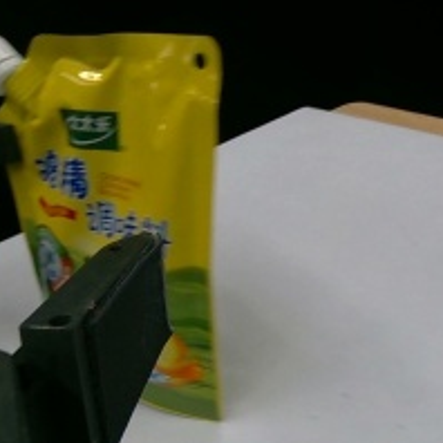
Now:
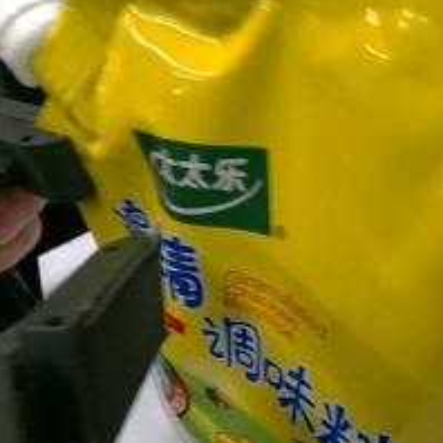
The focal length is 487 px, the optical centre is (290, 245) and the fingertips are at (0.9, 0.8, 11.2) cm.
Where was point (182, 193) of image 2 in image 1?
[81, 134]
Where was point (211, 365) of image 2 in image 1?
[89, 238]
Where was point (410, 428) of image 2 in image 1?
[176, 212]
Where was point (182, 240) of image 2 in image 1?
[78, 159]
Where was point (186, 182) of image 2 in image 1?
[83, 128]
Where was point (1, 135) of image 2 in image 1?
out of view
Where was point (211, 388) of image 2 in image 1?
[86, 256]
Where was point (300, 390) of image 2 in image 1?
[131, 223]
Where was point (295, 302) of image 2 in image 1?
[130, 179]
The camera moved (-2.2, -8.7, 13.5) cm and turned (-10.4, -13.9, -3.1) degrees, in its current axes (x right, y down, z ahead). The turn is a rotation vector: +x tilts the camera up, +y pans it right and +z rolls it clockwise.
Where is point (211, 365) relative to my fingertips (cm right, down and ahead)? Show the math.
Same point in image 1: (89, 238)
Lens distortion: small
With the camera's turn undone = (89, 238) rotated by (10.4, 13.9, 3.1) degrees = (218, 144)
Shift in y = 144 - 365 = -221 px
Pixels from centre = 144 - 245 = -101 px
Depth = (focal length * move down - pixels from centre * move ahead) / shift = (487 * (-8.7) - (-101) * 13.5) / (-221) = (-4236.9 - (-1363.5)) / (-221) = -2873.4 / (-221) = 13.0 cm
Right of the camera = (x - centre x) * depth / focal length = (211 - 290) * 13.0 / 487 = -2.1 cm
Down from the camera = (y - centre y) * depth / focal length = (365 - 245) * 13.0 / 487 = 3.2 cm
From the fingertips = (right, down, depth) - fingertips = (-2.1, 3.2, 13.0) - (0.9, 0.8, 11.2) = (-3.0, 2.4, 1.8) cm
Between the fingers? no
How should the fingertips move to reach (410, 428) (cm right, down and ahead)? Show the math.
Same point in image 1: (176, 212)
Lens distortion: small
With the camera's turn undone = (176, 212) rotated by (10.4, 13.9, 3.1) degrees = (299, 120)
Shift in y = 120 - 428 = -308 px
Pixels from centre = 120 - 245 = -125 px
Depth = (focal length * move down - pixels from centre * move ahead) / shift = (487 * (-8.7) - (-125) * 13.5) / (-308) = (-4236.9 - (-1687.5)) / (-308) = -2549.4 / (-308) = 8.3 cm
Right of the camera = (x - centre x) * depth / focal length = (410 - 290) * 8.3 / 487 = 2.0 cm
Down from the camera = (y - centre y) * depth / focal length = (428 - 245) * 8.3 / 487 = 3.1 cm
From the fingertips = (right, down, depth) - fingertips = (2.0, 3.1, 8.3) - (0.9, 0.8, 11.2) = (1.1, 2.3, -2.9) cm
Between the fingers? maybe
